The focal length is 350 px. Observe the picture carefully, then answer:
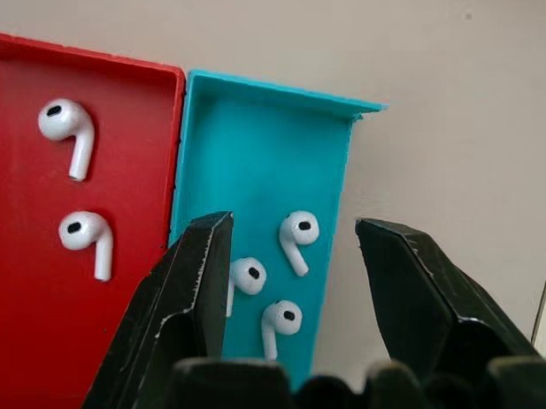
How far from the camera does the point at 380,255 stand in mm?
87

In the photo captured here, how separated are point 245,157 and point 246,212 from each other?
0.077 feet

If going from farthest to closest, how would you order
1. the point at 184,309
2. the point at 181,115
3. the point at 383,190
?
the point at 383,190
the point at 181,115
the point at 184,309

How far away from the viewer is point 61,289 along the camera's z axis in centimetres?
14.6

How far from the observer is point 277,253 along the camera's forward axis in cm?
15.6

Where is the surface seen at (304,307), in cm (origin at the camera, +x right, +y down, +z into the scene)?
(1.5, 4.8, 16.1)

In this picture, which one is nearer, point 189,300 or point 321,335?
point 189,300

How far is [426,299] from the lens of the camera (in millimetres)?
66

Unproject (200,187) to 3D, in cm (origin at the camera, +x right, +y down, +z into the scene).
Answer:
(-3.0, -0.7, 14.6)

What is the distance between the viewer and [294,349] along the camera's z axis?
16.2 centimetres

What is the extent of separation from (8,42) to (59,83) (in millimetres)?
20

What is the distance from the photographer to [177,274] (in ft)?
0.22

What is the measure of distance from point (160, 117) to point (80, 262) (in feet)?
0.23

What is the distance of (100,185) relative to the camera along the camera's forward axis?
0.14 metres

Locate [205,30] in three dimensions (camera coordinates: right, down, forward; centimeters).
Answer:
(-2.7, -7.0, 14.0)

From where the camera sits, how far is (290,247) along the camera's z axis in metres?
0.15

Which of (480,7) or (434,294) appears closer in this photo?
(434,294)

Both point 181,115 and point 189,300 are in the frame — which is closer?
point 189,300

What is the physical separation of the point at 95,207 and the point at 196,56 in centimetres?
7.4

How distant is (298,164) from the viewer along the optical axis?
152 millimetres

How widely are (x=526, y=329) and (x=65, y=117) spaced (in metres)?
0.25

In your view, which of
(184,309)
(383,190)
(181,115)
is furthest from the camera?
(383,190)

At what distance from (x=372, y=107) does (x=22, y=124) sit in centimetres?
13.5
